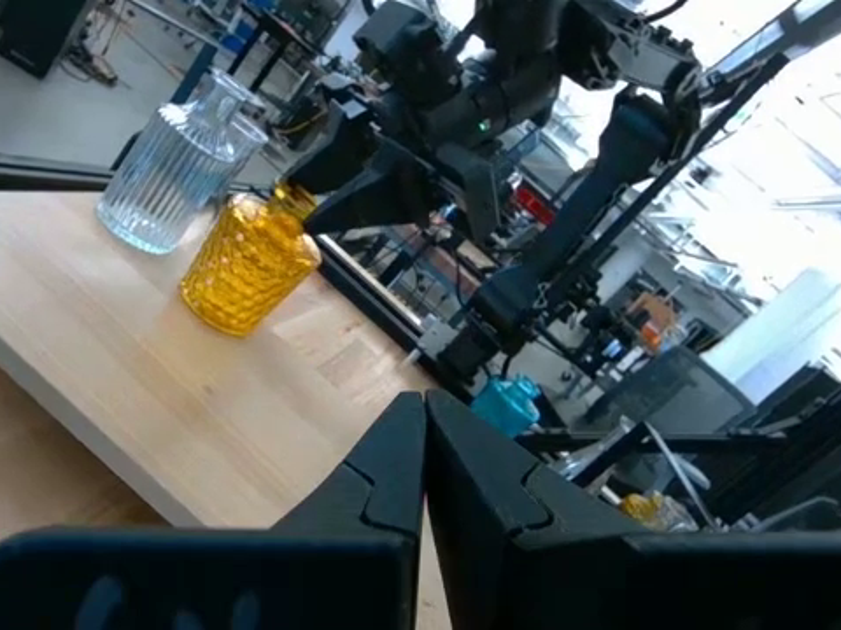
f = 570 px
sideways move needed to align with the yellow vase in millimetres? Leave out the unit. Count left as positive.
87
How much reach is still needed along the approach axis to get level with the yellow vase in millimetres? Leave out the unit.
260
